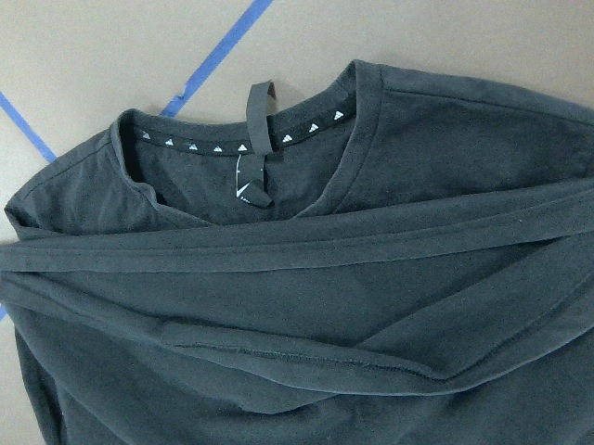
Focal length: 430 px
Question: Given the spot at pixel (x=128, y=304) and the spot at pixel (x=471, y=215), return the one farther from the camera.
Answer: the spot at pixel (x=128, y=304)

